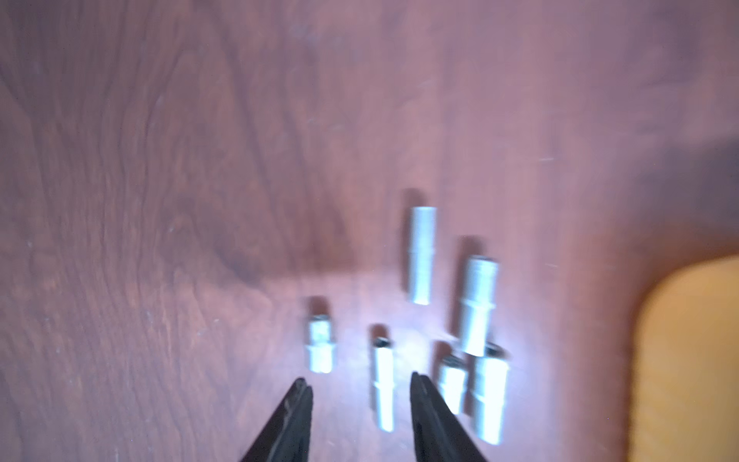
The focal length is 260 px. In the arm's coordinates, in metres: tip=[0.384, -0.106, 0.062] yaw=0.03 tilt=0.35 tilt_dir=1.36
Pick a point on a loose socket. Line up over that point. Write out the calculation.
Loose socket: pixel (383, 383)
Where the gripper would land: (358, 318)
Gap right in the image ≈ 0.014 m
Gap up in the image ≈ -0.032 m
Image right, in the arm's axes = (cos(yaw), sin(yaw)) = (cos(0.03), sin(0.03)) = (1.000, 0.030)
Image up, in the arm's axes = (-sin(yaw), cos(yaw)) = (-0.030, 1.000)
Move = gap right × image right + gap up × image up = 0.014 × (1.000, 0.030) + (-0.032) × (-0.030, 1.000) = (0.015, -0.032) m
Goal = tip + move = (0.384, -0.106) + (0.015, -0.032) = (0.399, -0.138) m
Distance to move = √(0.015² + (-0.032)²) = 0.035 m
Lined up before the move (within 0.02 m)? 0.035 ≥ 0.02, so no
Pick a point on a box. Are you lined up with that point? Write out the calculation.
Box: pixel (476, 304)
Where the gripper would land: (358, 318)
Gap right in the image ≈ 0.062 m
Gap up in the image ≈ 0.009 m
Image right, in the arm's axes = (cos(yaw), sin(yaw)) = (cos(0.03), sin(0.03)) = (1.000, 0.030)
Image up, in the arm's axes = (-sin(yaw), cos(yaw)) = (-0.030, 1.000)
Move = gap right × image right + gap up × image up = 0.062 × (1.000, 0.030) + 0.009 × (-0.030, 1.000) = (0.062, 0.011) m
Goal = tip + move = (0.384, -0.106) + (0.062, 0.011) = (0.446, -0.095) m
Distance to move = √(0.062² + 0.011²) = 0.063 m
Lined up (within 0.02 m)? 0.063 ≥ 0.02, so no
